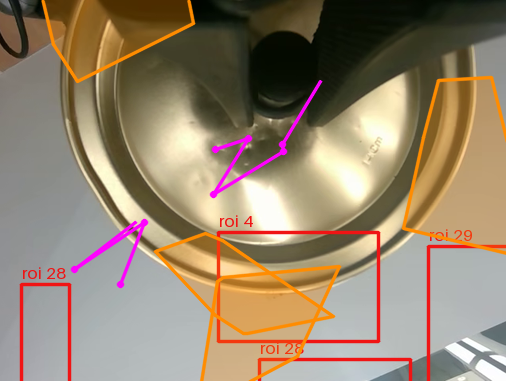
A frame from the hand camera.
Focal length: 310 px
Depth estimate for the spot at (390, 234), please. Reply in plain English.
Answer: It's about 5.6 inches away.
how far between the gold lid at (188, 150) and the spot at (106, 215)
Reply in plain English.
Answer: Best guess: 17.4 inches.
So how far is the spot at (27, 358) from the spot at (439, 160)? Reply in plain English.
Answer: Straight line: 24.9 inches.
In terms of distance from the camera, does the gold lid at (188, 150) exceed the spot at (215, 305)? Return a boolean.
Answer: false
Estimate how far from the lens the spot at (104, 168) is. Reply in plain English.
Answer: Its depth is about 5.2 inches.
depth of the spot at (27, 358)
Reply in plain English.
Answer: Depth: 19.2 inches.
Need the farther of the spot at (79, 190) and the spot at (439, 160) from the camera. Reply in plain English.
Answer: The spot at (79, 190), by depth.
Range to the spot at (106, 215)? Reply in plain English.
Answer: Depth: 20.4 inches.
